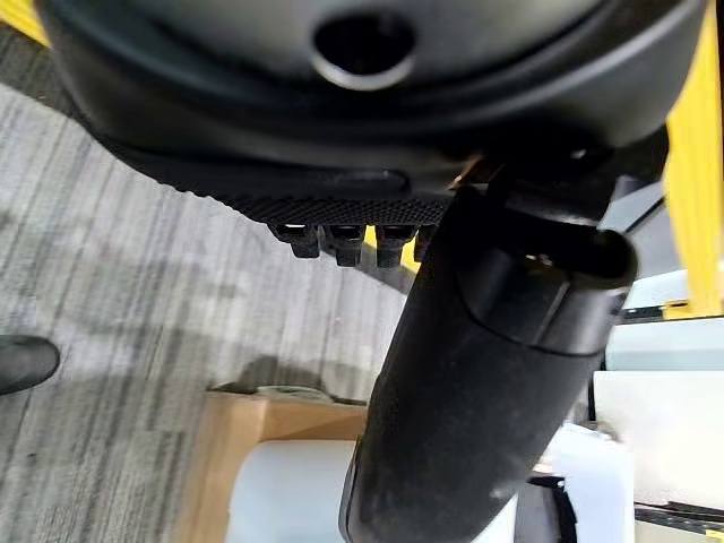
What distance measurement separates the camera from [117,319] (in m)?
0.507

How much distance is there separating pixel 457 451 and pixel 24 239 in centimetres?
62.7

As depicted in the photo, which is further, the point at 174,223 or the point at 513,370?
the point at 174,223

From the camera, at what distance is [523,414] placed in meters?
0.061

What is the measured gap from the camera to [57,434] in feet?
1.491

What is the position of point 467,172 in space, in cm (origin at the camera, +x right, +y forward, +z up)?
(1.6, 6.0, 2.0)

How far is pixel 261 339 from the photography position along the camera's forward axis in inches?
24.94

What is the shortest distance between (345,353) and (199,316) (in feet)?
1.009

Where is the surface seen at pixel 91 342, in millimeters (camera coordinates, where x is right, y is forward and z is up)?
(-405, 487, -79)

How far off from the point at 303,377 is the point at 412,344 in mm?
657

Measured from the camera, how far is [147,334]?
1.734 ft

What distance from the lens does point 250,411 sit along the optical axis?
44.3cm

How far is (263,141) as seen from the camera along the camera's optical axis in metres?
0.054

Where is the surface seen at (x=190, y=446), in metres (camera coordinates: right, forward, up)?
(-0.298, 0.550, -0.254)

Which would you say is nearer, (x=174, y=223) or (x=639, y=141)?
(x=639, y=141)

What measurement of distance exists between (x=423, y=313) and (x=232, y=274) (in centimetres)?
60.9

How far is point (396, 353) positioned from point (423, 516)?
0.118 feet

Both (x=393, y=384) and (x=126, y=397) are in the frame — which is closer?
(x=393, y=384)

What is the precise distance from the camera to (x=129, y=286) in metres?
0.520

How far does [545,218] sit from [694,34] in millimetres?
29

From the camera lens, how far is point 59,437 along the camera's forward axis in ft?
1.496
